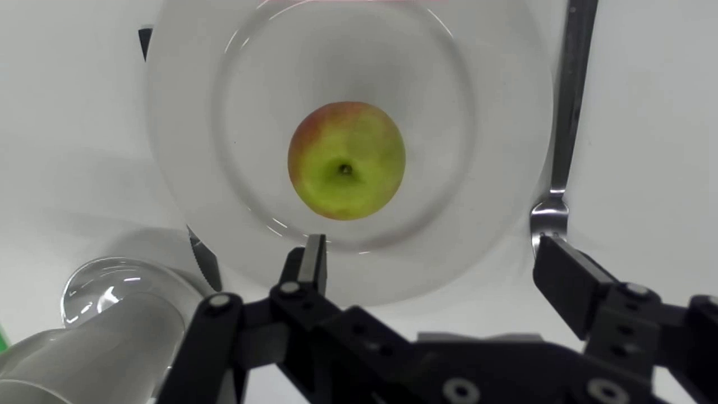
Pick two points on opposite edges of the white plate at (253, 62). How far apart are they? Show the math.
Real size ≈ 26.1 cm
Opposite edges: (154, 152), (545, 152)
Size in the image = 545 - 154 = 391 px
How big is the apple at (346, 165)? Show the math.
Real size ≈ 6.6 cm
Opposite edges: (346, 101), (346, 220)
Size in the image = 220 - 101 = 119 px
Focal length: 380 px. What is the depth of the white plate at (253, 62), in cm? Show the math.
Distance = focal length · real size / size in the image = 380 · 26.1 / 391 = 25.4 cm
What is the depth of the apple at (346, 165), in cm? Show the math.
Distance = focal length · real size / size in the image = 380 · 6.6 / 119 = 21.1 cm
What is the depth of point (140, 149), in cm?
29.4
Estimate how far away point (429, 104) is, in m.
0.25
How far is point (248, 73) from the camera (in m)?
0.26
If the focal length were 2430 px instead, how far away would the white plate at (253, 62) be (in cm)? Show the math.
Distance = focal length · real size / size in the image = 2430 · 26.1 / 391 = 162.2 cm
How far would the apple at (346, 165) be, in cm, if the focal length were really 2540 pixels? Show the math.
Distance = focal length · real size / size in the image = 2540 · 6.6 / 119 = 140.9 cm
